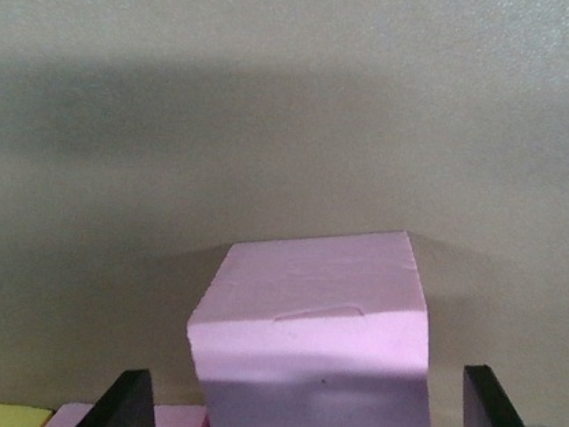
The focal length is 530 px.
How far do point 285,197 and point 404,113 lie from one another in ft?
0.163

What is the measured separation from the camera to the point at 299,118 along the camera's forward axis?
176mm

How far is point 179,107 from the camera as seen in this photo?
7.12 inches

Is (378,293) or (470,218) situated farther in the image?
(470,218)

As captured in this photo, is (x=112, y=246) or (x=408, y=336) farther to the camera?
(x=112, y=246)

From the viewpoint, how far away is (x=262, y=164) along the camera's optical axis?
18.2 cm

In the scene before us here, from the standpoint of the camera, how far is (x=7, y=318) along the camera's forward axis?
21.7 cm

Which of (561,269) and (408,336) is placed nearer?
(408,336)

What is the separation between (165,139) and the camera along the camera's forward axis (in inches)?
7.26

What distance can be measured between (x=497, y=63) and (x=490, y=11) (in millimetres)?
17

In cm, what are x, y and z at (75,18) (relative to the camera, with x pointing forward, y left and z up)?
(17.8, 6.8, 6.4)

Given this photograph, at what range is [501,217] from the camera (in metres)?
0.179

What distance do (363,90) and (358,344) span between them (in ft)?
0.272

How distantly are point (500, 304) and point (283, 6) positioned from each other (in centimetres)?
13.0

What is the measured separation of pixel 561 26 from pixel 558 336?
0.368 ft

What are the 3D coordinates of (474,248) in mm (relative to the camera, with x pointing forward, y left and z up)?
(183, -68, -13)

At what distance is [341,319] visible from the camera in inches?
5.22

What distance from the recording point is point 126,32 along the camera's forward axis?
0.177 metres

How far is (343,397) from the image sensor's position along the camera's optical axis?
139mm

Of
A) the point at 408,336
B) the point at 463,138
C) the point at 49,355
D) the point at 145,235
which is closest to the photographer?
the point at 408,336

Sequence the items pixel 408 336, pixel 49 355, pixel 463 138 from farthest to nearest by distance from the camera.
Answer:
pixel 49 355 > pixel 463 138 > pixel 408 336

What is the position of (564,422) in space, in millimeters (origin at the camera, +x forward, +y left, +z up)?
(201, -110, -83)

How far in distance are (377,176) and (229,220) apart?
2.12 inches
